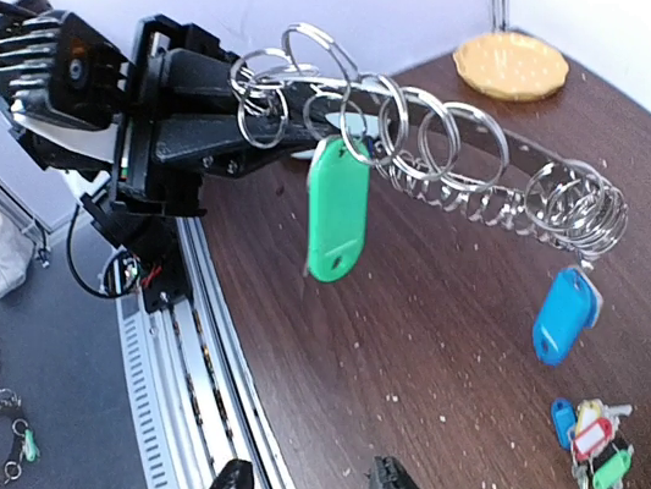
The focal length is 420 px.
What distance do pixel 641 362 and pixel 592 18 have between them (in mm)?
546

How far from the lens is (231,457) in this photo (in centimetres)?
37.5

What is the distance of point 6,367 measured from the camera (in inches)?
19.92

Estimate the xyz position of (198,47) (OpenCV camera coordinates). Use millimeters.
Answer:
(-66, -104, 194)

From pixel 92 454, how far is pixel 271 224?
375 millimetres

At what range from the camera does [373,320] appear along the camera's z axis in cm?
43.0

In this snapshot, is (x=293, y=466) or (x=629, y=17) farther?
(x=629, y=17)

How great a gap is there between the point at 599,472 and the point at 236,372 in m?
0.382

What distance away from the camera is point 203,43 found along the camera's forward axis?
7.72 inches

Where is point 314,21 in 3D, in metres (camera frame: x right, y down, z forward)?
(-0.015, -0.374, 0.628)

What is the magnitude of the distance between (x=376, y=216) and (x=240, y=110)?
36.5cm

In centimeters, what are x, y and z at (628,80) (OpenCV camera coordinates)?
(50.0, -27.0, 52.1)

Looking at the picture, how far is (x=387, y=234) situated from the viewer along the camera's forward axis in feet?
1.605

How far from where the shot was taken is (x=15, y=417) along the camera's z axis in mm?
449

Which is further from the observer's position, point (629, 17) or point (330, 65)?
point (330, 65)

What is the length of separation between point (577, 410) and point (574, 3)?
0.637m

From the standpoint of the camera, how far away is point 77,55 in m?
0.112

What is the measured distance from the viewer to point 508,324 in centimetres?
39.1

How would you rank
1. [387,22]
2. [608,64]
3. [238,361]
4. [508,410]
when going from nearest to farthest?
[508,410] < [238,361] < [608,64] < [387,22]

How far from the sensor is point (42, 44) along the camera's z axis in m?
0.097

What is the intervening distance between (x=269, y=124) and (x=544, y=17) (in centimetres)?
74.7

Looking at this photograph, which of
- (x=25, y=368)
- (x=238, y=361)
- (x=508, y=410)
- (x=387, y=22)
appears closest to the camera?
(x=508, y=410)

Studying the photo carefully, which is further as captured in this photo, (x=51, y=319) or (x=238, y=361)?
(x=51, y=319)
